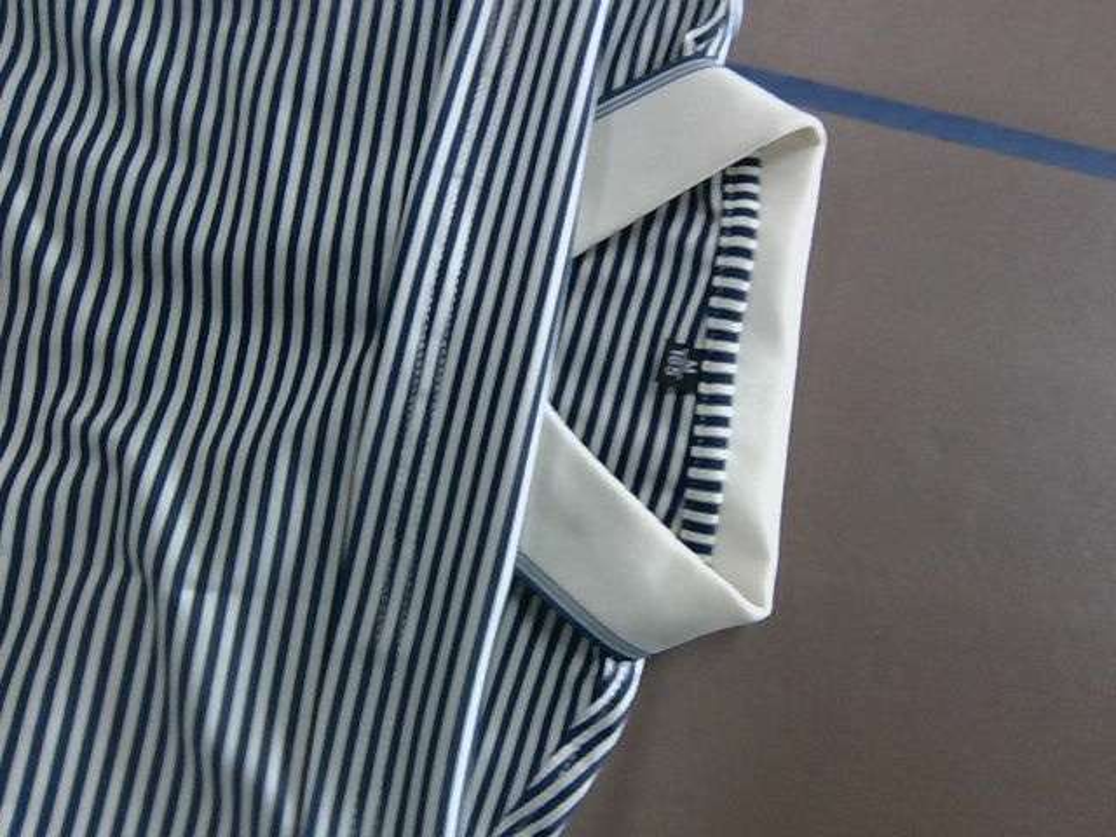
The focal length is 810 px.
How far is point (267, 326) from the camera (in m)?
0.234
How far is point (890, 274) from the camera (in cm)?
25.8
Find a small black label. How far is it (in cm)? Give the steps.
Position in the image: (680, 367)
Edges: (676, 387), (686, 346)
Apparent size = sqrt((686 - 676)**2 + (387 - 346)**2) = 42 px
Real size ~ 1.3 cm
Depth = focal length * real size / apparent size = 810 * 1.3 / 42 = 25.1 cm
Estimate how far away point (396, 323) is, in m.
0.225
